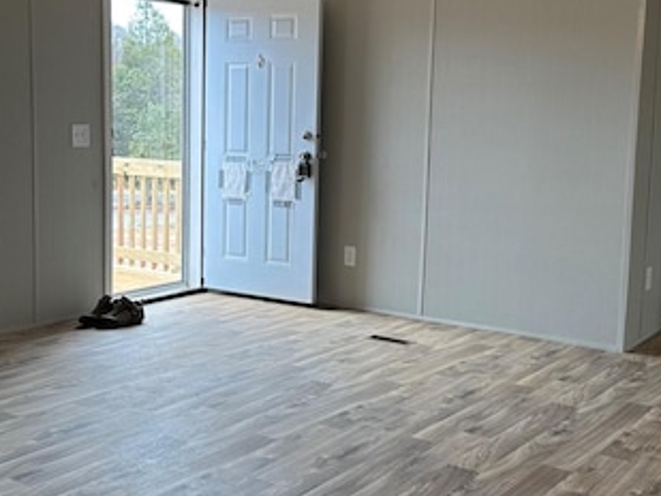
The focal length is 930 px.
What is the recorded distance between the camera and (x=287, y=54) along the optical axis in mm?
5924

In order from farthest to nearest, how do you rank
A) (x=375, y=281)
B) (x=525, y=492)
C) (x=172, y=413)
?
(x=375, y=281), (x=172, y=413), (x=525, y=492)

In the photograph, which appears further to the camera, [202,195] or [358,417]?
[202,195]

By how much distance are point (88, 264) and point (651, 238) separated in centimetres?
331

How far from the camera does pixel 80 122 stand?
5344 mm

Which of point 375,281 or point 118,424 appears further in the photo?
point 375,281

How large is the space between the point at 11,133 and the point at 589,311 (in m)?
3.33

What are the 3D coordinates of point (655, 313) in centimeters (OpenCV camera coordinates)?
(193, 39, 564)

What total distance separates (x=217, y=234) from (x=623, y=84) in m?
2.84

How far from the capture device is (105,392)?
13.4ft

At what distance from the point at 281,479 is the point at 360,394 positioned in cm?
106

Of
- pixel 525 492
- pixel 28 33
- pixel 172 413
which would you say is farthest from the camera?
pixel 28 33

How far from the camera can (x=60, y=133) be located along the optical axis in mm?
5231

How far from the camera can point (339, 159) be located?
6045mm

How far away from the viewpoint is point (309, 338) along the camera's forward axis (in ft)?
17.2

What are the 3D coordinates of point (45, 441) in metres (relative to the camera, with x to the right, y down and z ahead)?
(-1.08, 0.73, 3.46)

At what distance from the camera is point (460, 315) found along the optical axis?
5.67m

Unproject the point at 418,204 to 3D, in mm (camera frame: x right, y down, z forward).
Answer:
(537, -272, 5756)

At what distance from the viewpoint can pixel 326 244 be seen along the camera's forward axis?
6166 millimetres

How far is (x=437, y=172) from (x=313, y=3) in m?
1.32

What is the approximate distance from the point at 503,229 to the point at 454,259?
0.37 metres

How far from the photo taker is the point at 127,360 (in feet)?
15.2

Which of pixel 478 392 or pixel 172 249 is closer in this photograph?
pixel 478 392
